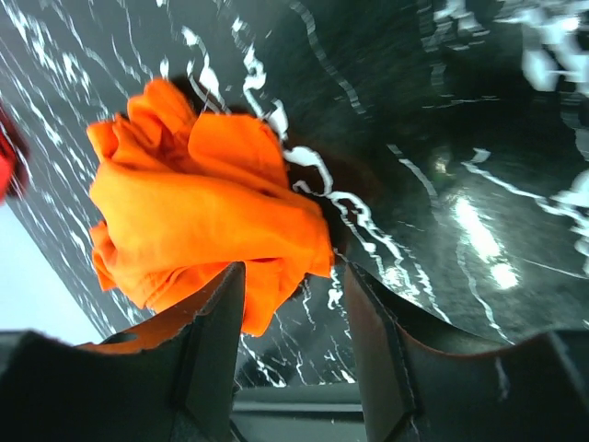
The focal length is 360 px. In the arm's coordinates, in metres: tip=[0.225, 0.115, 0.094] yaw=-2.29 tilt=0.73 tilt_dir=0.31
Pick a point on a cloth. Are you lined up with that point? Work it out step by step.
Cloth: pixel (193, 197)
Spot straight below the gripper: (384, 200)
Error right in the picture ~ -0.097 m
Error up in the picture ~ -0.002 m
Picture right, in the arm's axes = (cos(yaw), sin(yaw)) = (cos(-2.29), sin(-2.29)) = (-0.659, -0.752)
Picture up, in the arm's axes = (-sin(yaw), cos(yaw)) = (0.752, -0.659)
Move = error right * picture right + error up * picture up = -0.097 * (-0.659, -0.752) + (-0.002) * (0.752, -0.659) = (0.062, 0.074) m
Target = tip + move = (0.225, 0.115) + (0.062, 0.074) = (0.287, 0.189) m
Length of the move = sqrt(0.062**2 + 0.074**2) = 0.097 m
Lined up (within 0.02 m)? 0.097 >= 0.02, so no
